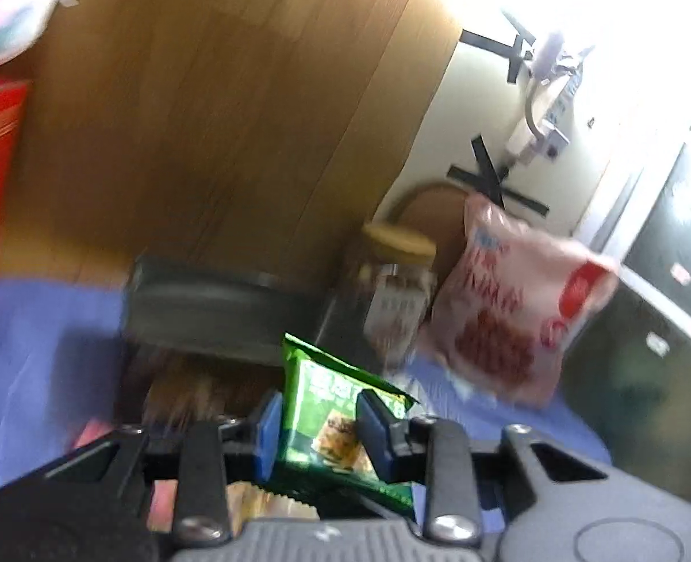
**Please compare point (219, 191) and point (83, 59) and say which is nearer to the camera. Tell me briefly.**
Point (83, 59) is the nearer one.

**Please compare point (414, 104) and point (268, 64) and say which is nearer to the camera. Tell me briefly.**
Point (268, 64) is the nearer one.

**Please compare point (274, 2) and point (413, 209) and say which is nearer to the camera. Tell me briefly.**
Point (274, 2) is the nearer one.

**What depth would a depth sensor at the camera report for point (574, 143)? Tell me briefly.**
Maybe 599 mm.

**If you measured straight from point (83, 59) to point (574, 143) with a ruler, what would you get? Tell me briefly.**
Best guess: 680 mm.

